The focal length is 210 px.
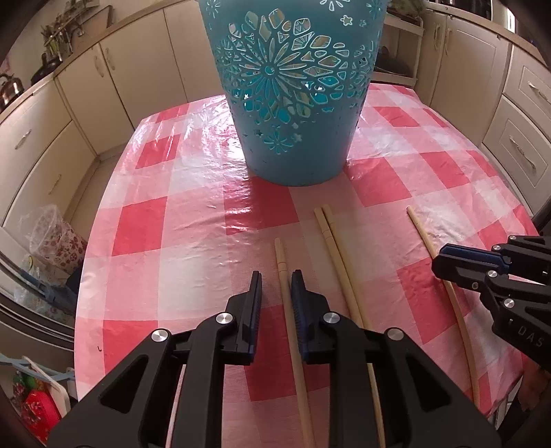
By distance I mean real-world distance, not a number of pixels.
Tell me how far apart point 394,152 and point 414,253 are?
0.405 ft

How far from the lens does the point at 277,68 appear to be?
91 mm

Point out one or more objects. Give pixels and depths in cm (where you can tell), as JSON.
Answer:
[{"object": "blue cut-out basket", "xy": [293, 103], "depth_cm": 11.0}, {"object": "plastic-wrapped bin", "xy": [55, 238]}, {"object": "red-and-white checked tablecloth", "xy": [193, 238], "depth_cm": 15.4}]

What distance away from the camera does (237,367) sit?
0.101 meters

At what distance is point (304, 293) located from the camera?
0.100 metres

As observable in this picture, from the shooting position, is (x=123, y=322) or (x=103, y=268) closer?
(x=123, y=322)

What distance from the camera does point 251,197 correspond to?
0.173 metres

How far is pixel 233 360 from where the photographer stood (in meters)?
0.066

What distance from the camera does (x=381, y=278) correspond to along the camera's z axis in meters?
0.126

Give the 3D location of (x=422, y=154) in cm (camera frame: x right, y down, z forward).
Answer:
(17.5, -8.1, 19.6)

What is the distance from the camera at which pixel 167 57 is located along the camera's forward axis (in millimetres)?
675

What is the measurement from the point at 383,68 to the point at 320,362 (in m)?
1.057

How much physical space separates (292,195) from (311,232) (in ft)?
0.123

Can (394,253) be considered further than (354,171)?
No

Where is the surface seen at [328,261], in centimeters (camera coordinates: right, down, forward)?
(3.6, 2.5, 13.7)

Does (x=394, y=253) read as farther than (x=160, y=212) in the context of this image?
No

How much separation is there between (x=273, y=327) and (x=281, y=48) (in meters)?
0.154

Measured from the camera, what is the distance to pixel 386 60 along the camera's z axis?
2.184ft
